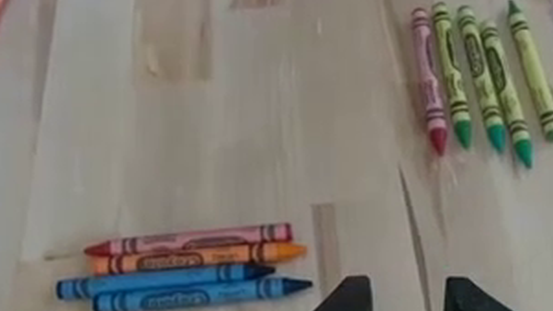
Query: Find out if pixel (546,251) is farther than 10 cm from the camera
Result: Yes
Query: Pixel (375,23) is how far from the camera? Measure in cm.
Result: 33.5
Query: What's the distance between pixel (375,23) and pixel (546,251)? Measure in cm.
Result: 15.6
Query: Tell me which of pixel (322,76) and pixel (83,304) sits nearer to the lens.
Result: pixel (83,304)
